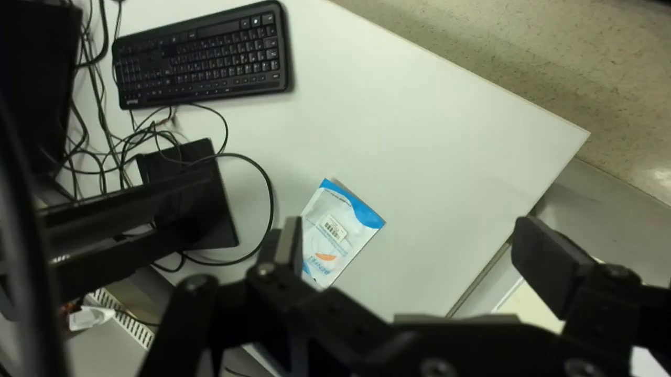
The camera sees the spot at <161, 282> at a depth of 101.8 cm.
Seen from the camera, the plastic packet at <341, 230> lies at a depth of 73.5 cm.
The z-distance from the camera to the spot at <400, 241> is 68.8 cm.
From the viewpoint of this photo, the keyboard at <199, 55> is 75.5 cm away.
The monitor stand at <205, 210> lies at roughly 88.6 cm from the camera.
